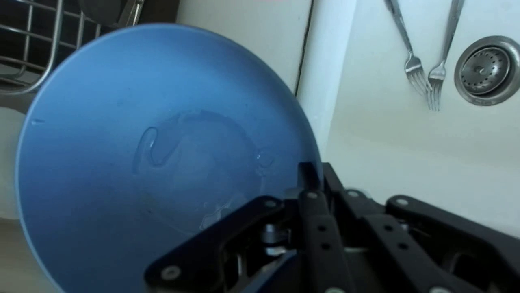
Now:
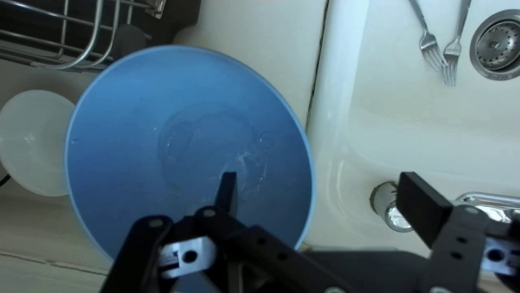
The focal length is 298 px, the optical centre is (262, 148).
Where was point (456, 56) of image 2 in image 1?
[441, 80]
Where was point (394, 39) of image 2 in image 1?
[379, 60]
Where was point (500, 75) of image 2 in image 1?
[484, 100]
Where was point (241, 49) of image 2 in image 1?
hidden
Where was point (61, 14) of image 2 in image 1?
[24, 30]
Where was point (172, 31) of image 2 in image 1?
hidden
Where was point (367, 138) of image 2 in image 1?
[349, 159]
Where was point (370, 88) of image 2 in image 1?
[353, 109]
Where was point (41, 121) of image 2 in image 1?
[4, 138]
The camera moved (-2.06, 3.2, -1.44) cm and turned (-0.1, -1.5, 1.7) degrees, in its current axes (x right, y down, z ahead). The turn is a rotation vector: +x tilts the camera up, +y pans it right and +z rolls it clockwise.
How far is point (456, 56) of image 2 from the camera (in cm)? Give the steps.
In image 1: (441, 80)
Lens distortion: small
With the camera's turn undone = (441, 80) rotated by (0.1, 1.5, -1.7) degrees = (450, 73)
Disparity in y = 73 - 56 = 17 px
Pixels from centre = 73 - 148 = -75 px
Depth = (focal length × move down - pixels from centre × move ahead) / disparity = (298 × 3.2 - (-75) × (-1.44)) / 17 = (953.6 - 108) / 17 = 845.6 / 17 = 49.7 cm
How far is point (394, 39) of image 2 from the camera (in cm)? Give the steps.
In image 1: (379, 60)
Lens distortion: small
With the camera's turn undone = (379, 60) rotated by (0.1, 1.5, -1.7) degrees = (385, 55)
Disparity in y = 55 - 39 = 16 px
Pixels from centre = 55 - 148 = -93 px
Depth = (focal length × move down - pixels from centre × move ahead) / disparity = (298 × 3.2 - (-93) × (-1.44)) / 16 = (953.6 - 133.92) / 16 = 819.68 / 16 = 51.2 cm
